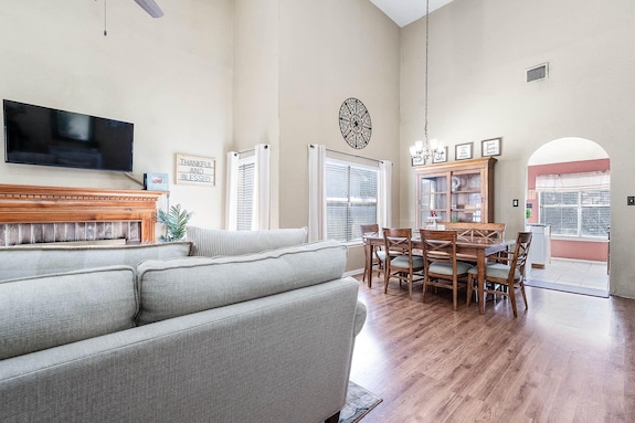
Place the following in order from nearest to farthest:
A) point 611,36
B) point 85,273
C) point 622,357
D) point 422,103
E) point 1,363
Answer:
point 1,363 < point 85,273 < point 622,357 < point 611,36 < point 422,103

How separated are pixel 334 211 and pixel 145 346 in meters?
4.11

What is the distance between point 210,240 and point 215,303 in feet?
1.41

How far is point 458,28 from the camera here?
5111 millimetres

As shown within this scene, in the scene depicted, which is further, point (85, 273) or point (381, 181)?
point (381, 181)

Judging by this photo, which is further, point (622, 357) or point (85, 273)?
point (622, 357)

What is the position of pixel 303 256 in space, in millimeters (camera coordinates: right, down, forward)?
(-60, 202, 1322)

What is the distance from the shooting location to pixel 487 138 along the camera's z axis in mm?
4759

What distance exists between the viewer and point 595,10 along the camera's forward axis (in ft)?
12.4

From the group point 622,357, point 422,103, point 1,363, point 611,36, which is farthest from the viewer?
point 422,103

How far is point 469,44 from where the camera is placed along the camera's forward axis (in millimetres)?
4967

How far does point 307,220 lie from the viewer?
4285 millimetres

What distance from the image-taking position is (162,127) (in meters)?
4.36

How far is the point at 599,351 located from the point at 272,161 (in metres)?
3.82

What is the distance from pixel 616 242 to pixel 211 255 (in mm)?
4871

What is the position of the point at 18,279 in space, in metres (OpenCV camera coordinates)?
(-0.78, 0.18, 0.82)

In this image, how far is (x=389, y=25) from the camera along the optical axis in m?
5.77

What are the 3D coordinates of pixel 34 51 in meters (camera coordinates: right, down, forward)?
(-3.16, -1.80, 3.48)

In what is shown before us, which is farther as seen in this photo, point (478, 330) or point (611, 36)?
point (611, 36)

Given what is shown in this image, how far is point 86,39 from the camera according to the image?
3.78 metres

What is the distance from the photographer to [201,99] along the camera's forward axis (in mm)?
4711

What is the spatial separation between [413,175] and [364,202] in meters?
1.22

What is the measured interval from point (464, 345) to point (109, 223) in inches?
163
